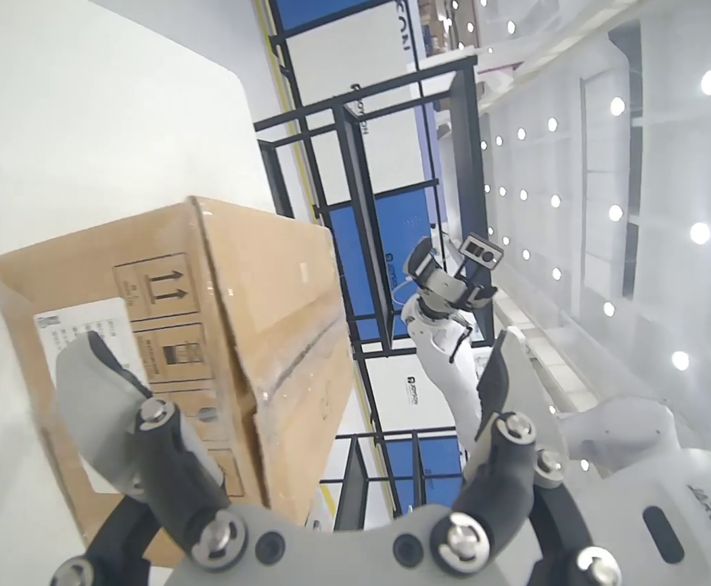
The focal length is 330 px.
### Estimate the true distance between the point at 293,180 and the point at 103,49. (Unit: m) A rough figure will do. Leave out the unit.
2.7

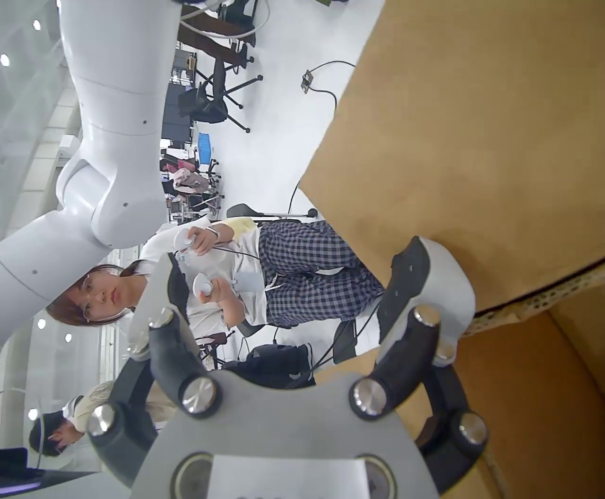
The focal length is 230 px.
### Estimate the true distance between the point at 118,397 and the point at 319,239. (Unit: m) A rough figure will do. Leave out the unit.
0.7

